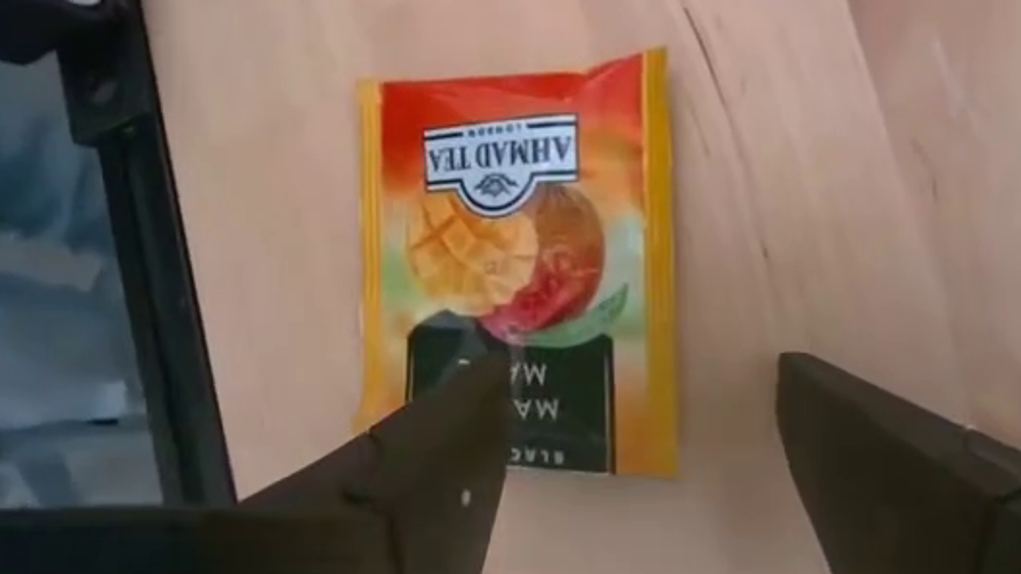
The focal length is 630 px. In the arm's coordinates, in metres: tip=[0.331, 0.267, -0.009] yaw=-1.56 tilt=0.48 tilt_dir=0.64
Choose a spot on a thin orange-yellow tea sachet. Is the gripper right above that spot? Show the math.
Thin orange-yellow tea sachet: at (518, 161)
Spot straight below the gripper: (653, 378)
Gap right in the image ≈ -0.024 m
Gap up in the image ≈ 0.037 m
Image right, in the arm's axes = (cos(yaw), sin(yaw)) = (cos(-1.56), sin(-1.56)) = (0.011, -1.000)
Image up, in the arm's axes = (-sin(yaw), cos(yaw)) = (1.000, 0.011)
Move = gap right * image right + gap up * image up = -0.024 * (0.011, -1.000) + 0.037 * (1.000, 0.011) = (0.037, 0.024) m
Goal = tip + move = (0.331, 0.267) + (0.037, 0.024) = (0.368, 0.291) m
Length of the move = sqrt(0.037^2 + 0.024^2) = 0.044 m
Lined up (within 0.02 m)? 0.044 >= 0.02, so no
